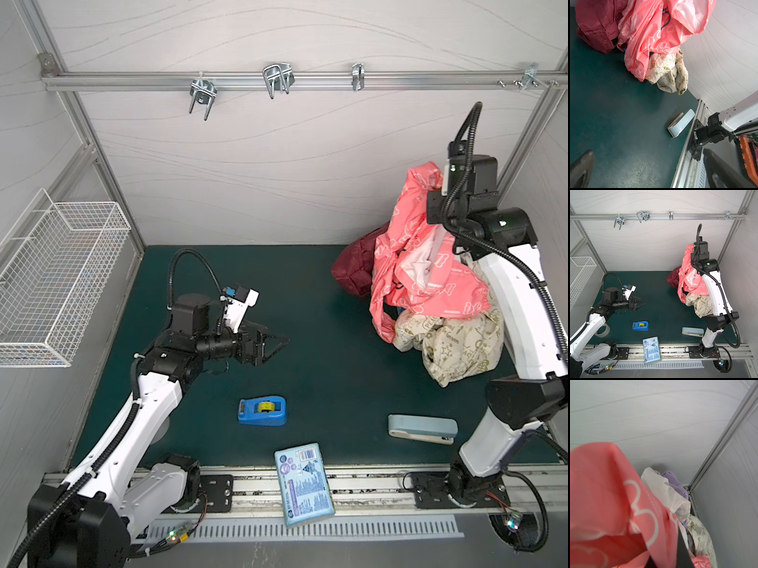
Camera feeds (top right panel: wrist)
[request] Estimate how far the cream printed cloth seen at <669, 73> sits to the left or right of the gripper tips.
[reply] right: 0.082 m
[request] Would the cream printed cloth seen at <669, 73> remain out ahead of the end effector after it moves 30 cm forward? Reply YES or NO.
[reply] YES
